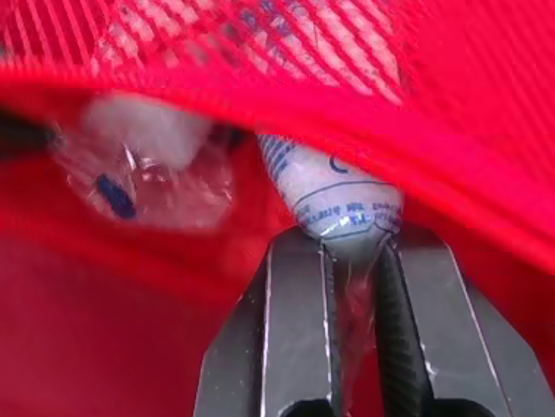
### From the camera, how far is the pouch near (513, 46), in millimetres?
131 millimetres.

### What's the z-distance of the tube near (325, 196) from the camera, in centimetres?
8.0 centimetres.

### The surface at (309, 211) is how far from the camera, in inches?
3.2 inches.

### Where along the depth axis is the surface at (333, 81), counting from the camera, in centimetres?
8.8 centimetres.

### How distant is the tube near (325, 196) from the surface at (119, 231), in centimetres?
5.3 centimetres.

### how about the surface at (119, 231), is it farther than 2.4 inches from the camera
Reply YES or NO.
YES.

